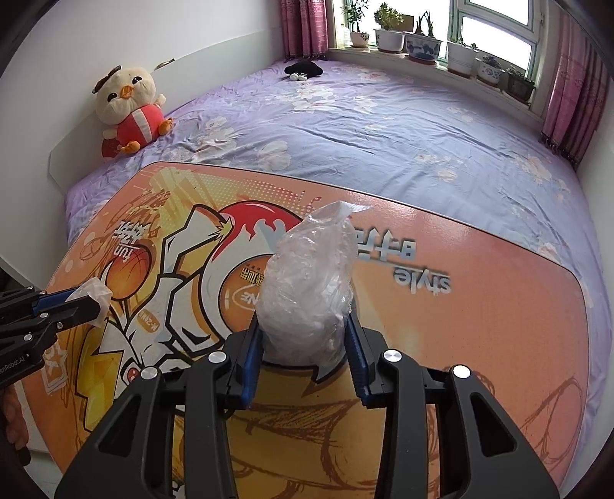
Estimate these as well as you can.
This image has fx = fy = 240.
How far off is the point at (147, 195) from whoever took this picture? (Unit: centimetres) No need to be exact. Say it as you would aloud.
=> twenty-two centimetres
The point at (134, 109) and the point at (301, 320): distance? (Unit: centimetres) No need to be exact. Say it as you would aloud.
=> one hundred fifteen centimetres
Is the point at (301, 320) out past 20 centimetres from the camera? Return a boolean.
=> false
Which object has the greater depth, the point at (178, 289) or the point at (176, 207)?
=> the point at (176, 207)
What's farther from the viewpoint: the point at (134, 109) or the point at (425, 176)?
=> the point at (134, 109)
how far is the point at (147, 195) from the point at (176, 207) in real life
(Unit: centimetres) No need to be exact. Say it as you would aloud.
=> seven centimetres
